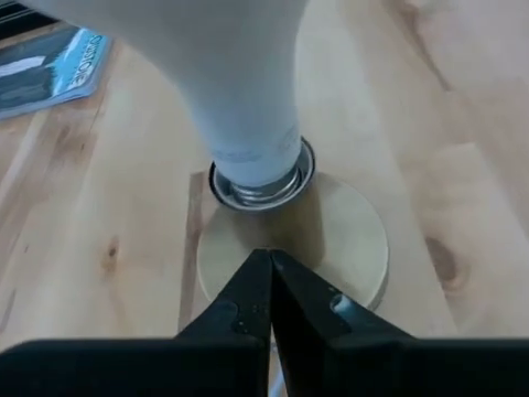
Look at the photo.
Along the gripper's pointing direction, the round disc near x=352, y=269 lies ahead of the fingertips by 3.6 cm.
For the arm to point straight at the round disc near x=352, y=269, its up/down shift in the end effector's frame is 2.4 cm down.
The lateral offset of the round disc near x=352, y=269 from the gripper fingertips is 3.8 cm right.
